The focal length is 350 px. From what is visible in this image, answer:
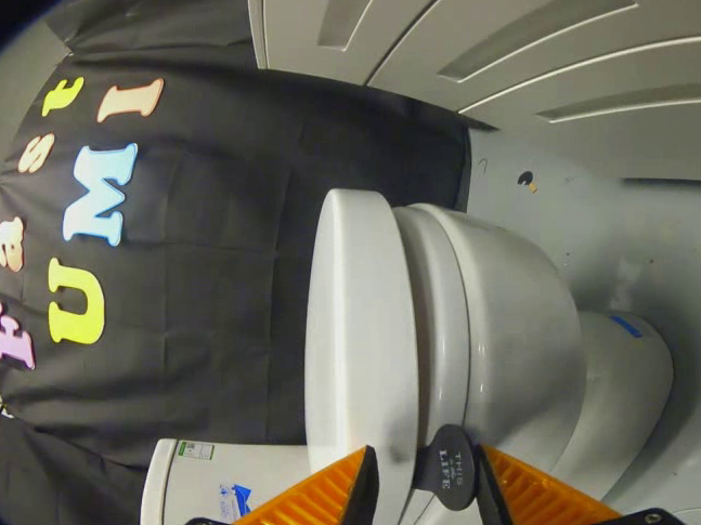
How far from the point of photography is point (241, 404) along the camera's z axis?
101.5 centimetres

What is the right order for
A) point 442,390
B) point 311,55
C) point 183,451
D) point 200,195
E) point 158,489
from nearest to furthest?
point 442,390 → point 311,55 → point 158,489 → point 183,451 → point 200,195

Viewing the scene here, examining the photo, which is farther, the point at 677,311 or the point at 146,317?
the point at 146,317

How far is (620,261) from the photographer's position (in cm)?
39.4

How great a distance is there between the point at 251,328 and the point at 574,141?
0.955 meters

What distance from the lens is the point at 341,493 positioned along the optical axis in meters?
0.096

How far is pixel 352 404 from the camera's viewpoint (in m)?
0.134

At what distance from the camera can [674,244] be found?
0.308m

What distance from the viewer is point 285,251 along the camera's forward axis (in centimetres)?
100.2

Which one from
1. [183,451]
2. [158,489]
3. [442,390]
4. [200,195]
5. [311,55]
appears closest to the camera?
[442,390]

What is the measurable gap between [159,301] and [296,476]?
800 millimetres

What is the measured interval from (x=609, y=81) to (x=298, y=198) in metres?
0.898

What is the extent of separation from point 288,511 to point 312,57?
1.113ft

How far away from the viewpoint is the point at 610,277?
404 mm

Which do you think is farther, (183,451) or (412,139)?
(412,139)

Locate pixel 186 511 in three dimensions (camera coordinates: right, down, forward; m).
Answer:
(-0.238, 0.338, 0.306)

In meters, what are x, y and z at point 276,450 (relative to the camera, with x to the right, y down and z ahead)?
(-0.125, 0.310, 0.451)

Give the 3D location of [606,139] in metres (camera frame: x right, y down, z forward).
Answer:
(0.219, -0.140, 0.243)

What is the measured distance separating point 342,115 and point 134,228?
736mm

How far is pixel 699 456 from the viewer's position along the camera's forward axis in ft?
0.589

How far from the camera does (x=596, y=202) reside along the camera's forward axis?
1.490 ft

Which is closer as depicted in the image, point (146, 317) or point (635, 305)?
point (635, 305)

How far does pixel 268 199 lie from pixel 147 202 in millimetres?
396
